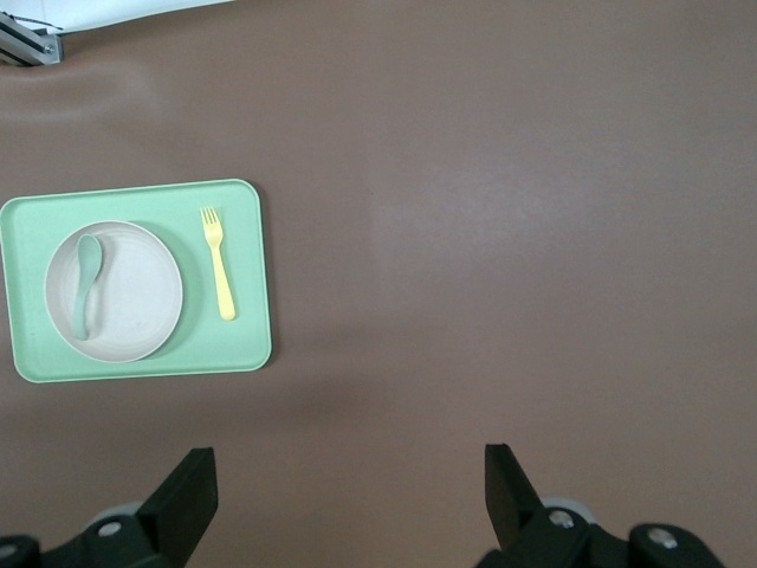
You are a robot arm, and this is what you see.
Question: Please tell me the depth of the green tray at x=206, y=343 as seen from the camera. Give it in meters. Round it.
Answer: 0.64

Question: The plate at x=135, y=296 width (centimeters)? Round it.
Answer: 20

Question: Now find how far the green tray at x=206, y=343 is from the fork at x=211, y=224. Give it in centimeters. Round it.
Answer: 17

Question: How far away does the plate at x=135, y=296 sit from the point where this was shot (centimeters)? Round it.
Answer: 65

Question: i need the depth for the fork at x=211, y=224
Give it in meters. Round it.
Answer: 0.63

